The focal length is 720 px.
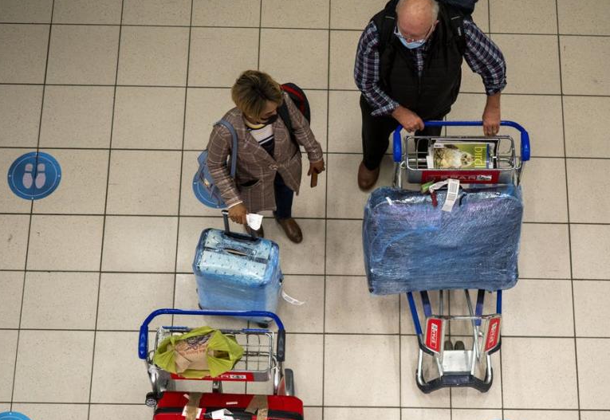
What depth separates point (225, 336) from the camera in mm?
3513

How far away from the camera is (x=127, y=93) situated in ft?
16.6

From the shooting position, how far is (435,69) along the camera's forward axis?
3612 millimetres

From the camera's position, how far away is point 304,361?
4.31m

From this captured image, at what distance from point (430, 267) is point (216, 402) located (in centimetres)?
128

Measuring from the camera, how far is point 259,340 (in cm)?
411

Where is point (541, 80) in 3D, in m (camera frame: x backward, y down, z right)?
(-4.91, -0.89, 1.62)

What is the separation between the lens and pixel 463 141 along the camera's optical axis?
377 centimetres

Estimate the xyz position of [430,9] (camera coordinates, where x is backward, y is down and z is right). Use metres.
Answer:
(-3.29, -0.91, 0.57)

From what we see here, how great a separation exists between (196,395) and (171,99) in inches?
85.2

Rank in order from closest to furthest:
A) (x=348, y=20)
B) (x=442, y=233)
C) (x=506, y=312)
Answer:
(x=442, y=233) < (x=506, y=312) < (x=348, y=20)

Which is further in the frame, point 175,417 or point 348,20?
point 348,20

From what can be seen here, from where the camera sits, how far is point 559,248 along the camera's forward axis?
4.47 meters

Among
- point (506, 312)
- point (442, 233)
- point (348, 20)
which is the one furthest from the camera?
point (348, 20)

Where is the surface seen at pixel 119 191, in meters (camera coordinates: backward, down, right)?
(-4.80, -0.11, -1.19)

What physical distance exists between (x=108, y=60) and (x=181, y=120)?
70cm

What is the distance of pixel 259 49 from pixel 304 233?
1381 mm

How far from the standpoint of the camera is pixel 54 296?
4568mm

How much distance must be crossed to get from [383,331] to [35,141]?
2607 mm

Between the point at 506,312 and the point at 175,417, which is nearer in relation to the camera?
the point at 175,417

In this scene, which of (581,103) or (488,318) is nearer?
(488,318)

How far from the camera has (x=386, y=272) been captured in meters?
3.67

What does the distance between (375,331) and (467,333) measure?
22.3 inches
